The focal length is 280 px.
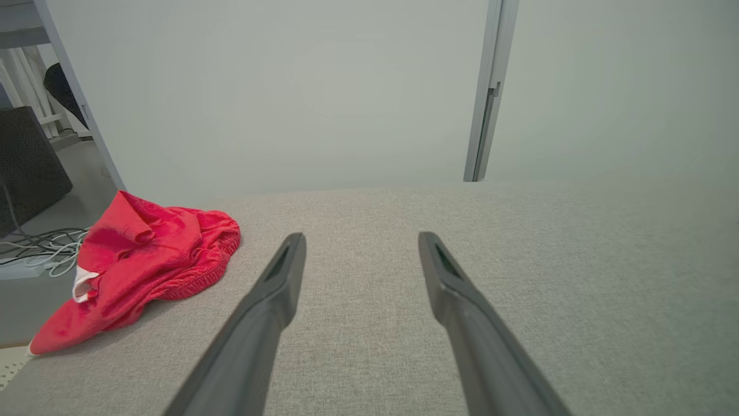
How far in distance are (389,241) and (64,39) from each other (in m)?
0.87

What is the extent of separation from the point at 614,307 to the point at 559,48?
68.8 centimetres

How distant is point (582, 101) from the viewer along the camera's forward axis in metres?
0.73

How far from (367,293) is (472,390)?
0.21 metres

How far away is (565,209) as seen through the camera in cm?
39.7

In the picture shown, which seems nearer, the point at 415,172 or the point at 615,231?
the point at 615,231

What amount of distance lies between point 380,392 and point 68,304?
322 millimetres

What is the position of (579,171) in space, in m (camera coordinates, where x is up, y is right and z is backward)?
(0.146, 0.630, -0.830)

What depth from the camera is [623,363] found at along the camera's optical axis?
20.7 centimetres

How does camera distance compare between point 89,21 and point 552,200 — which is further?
point 89,21

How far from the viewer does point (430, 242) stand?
0.10 meters

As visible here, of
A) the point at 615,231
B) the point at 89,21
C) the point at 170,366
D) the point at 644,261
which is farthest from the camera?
the point at 89,21

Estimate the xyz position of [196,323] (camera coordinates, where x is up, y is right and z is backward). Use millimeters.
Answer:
(-95, -159, -258)

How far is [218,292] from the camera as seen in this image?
290mm

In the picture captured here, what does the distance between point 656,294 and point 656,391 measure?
0.11 metres

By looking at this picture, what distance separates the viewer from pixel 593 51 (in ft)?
2.18

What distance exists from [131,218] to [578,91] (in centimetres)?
95.7

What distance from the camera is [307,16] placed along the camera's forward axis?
0.61 metres

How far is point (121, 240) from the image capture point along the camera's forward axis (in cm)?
28.6

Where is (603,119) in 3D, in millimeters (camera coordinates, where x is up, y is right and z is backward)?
(277, 642, -752)

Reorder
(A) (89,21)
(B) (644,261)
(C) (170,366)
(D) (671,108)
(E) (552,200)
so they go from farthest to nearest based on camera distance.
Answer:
(D) (671,108) → (A) (89,21) → (E) (552,200) → (B) (644,261) → (C) (170,366)

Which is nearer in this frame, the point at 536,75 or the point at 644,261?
the point at 644,261

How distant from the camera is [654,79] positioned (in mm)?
697
